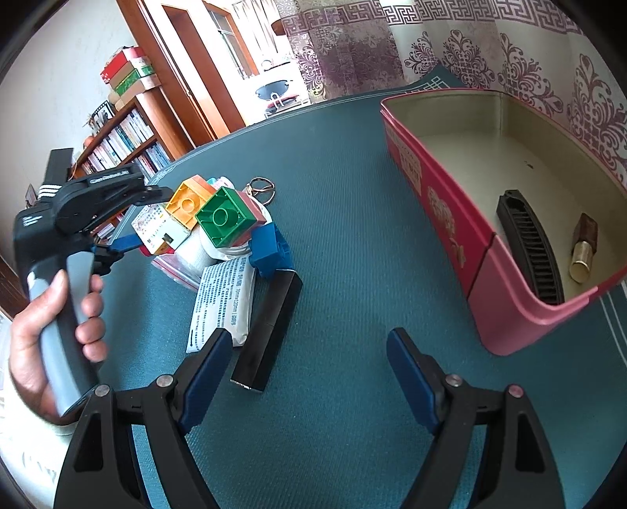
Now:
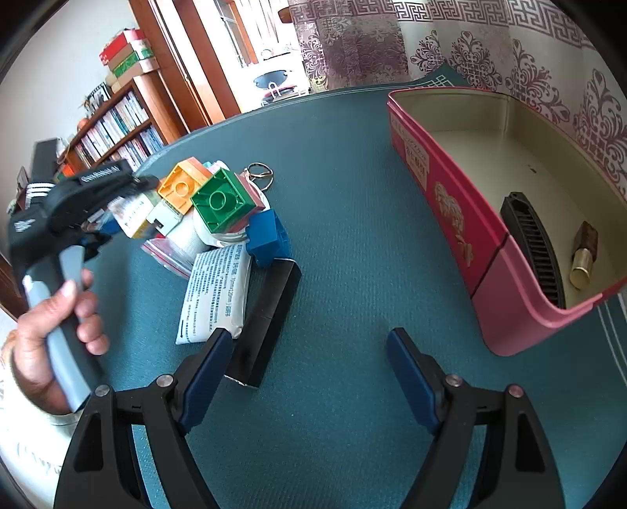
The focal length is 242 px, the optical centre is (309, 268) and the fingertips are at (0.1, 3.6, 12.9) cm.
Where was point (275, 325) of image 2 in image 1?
[277, 332]
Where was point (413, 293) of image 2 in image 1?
[409, 298]
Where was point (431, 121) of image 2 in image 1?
[425, 126]
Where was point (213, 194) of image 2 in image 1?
[216, 210]
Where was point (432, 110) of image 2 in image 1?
[426, 114]
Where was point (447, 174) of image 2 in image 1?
[436, 179]
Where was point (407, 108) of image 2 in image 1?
[400, 115]
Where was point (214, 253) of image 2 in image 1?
[220, 266]
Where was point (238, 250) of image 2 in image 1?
[243, 263]
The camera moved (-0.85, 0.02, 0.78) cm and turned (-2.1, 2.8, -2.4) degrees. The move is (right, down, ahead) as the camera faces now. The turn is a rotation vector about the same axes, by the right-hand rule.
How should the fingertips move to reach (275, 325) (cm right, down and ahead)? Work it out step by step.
Same point in image 1: (277, 332)
Lens distortion: small
Corrected for the turn = (277, 332) rotated by (2.1, -2.8, 2.4) degrees = (263, 321)
Parallax in x = 263 - 275 = -12 px
Pixels from centre = 263 - 309 = -46 px
Depth = (focal length · move right - pixels from centre · move ahead) / parallax = (242 · (-0.85) - (-46) · 0.78) / (-12) = (-205.7 - (-35.88)) / (-12) = -169.82 / (-12) = 14.2 cm
Right of the camera ≈ -2.1 cm
Down from the camera ≈ 3.5 cm
Offset = (right, down, depth) - fingertips = (-2.1, 3.5, 14.2) - (0.1, 3.6, 12.9) = (-2.2, -0.1, 1.3) cm
Between the fingers? maybe
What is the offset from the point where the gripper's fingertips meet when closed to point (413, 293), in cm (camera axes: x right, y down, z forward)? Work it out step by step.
Same point in image 1: (409, 298)
Lens distortion: small
Corrected for the turn = (409, 298) rotated by (2.1, -2.8, 2.4) degrees = (394, 292)
Parallax in x = 394 - 413 = -19 px
Pixels from centre = 394 - 309 = 85 px
Depth = (focal length · move right - pixels from centre · move ahead) / parallax = (242 · (-0.85) - 85 · 0.78) / (-19) = (-205.7 - 66.3) / (-19) = -272 / (-19) = 14.3 cm
Right of the camera ≈ 6.6 cm
Down from the camera ≈ 1.6 cm
Offset = (right, down, depth) - fingertips = (6.6, 1.6, 14.3) - (0.1, 3.6, 12.9) = (6.5, -2.0, 1.4) cm
Between the fingers? no
